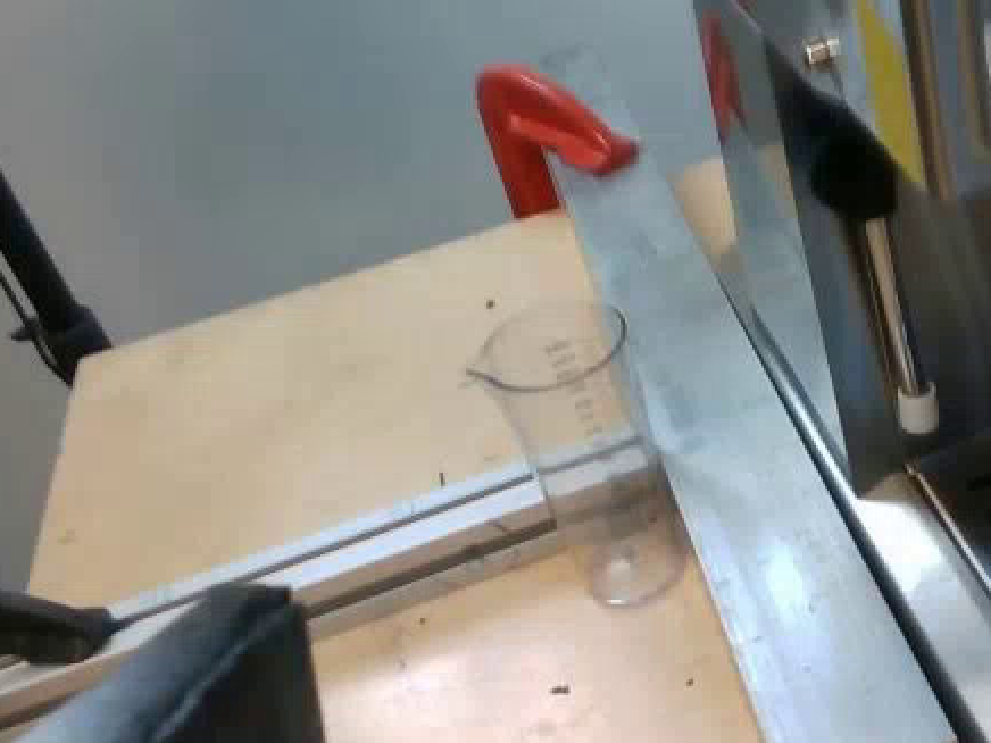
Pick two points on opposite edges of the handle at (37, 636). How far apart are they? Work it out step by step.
Actual size: about 2.4 cm
Opposite edges: (35, 662), (41, 601)
Size in the image = sqrt((41 - 35)^2 + (662 - 601)^2) = 61 px
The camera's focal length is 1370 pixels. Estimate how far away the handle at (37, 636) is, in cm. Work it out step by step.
Depth = focal length * actual size / size in the image = 1370 * 2.4 / 61 = 53.9 cm
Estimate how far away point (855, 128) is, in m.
0.387
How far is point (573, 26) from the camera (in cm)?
133.7
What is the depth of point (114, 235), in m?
1.334
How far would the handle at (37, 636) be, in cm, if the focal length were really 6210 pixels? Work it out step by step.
Depth = focal length * actual size / size in the image = 6210 * 2.4 / 61 = 244.3 cm
